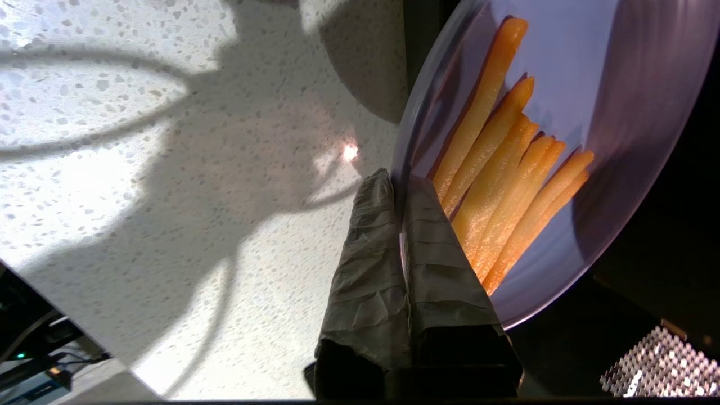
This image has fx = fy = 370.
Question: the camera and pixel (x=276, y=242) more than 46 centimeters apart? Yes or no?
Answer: no

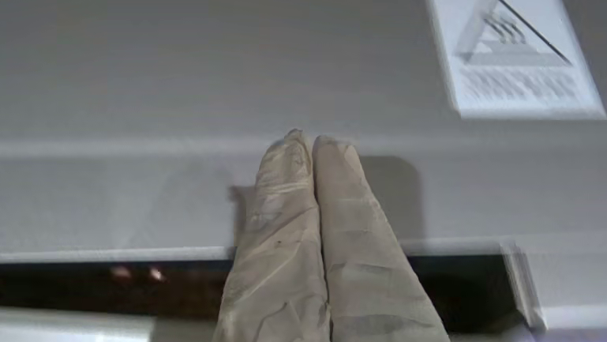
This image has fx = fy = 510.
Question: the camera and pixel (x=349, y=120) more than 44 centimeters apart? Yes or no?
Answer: no

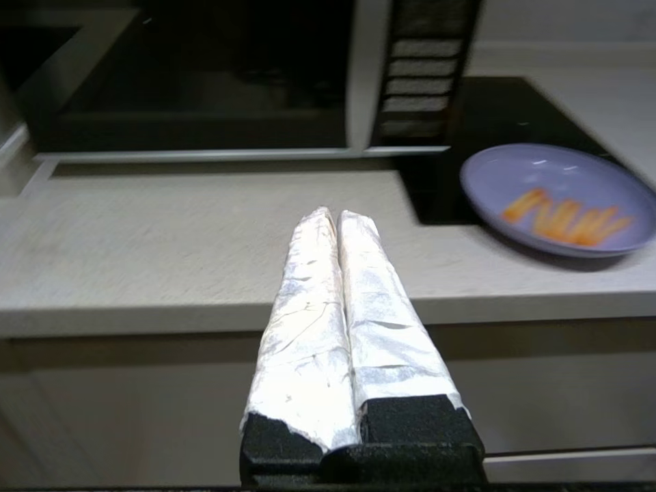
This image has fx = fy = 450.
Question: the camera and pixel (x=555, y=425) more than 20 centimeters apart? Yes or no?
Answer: yes

